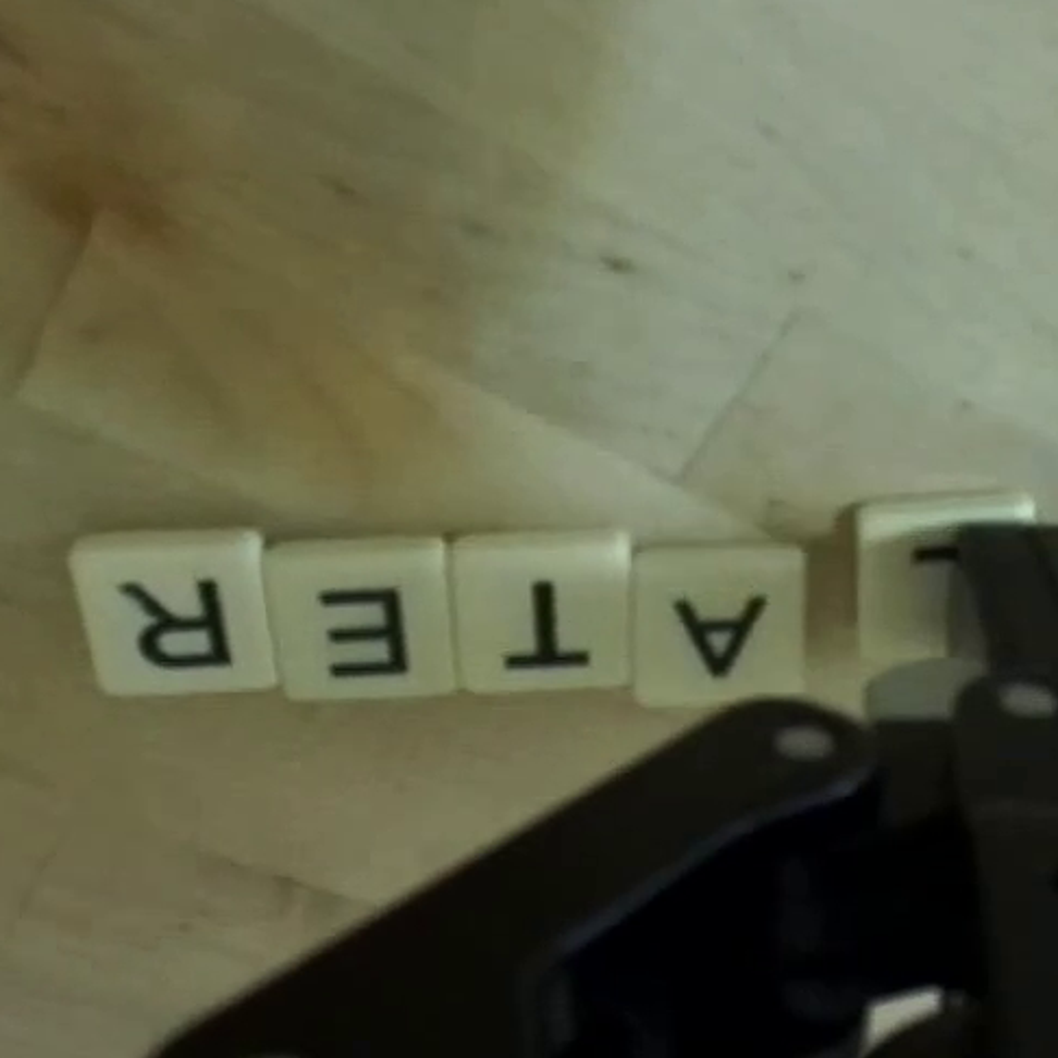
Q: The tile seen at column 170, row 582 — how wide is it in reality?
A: Just about 0.018 m.
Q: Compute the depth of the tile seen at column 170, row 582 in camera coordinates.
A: It's 0.162 m away.
